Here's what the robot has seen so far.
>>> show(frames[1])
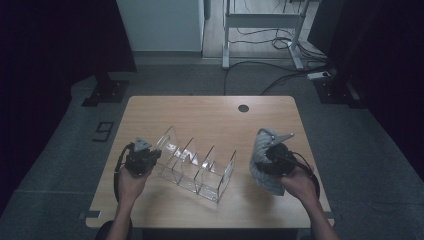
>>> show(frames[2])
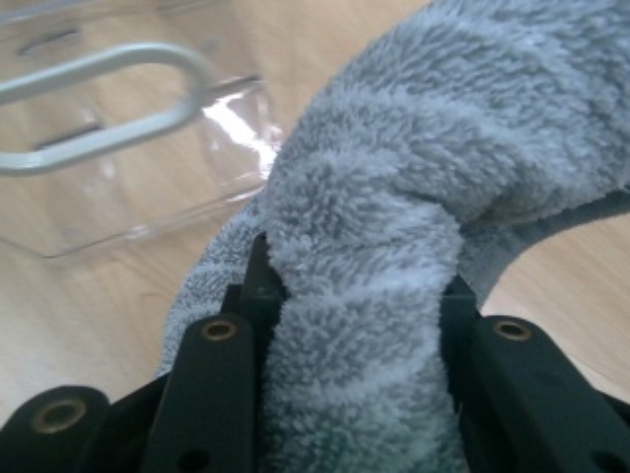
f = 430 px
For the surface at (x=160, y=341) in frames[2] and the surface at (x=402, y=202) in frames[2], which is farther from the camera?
the surface at (x=160, y=341) in frames[2]
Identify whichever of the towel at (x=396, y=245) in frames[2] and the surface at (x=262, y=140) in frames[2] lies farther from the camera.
the surface at (x=262, y=140) in frames[2]
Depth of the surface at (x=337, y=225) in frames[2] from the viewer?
approx. 7.5 cm
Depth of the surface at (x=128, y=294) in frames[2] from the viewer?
approx. 22.6 cm
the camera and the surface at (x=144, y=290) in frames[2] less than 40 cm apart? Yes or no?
yes
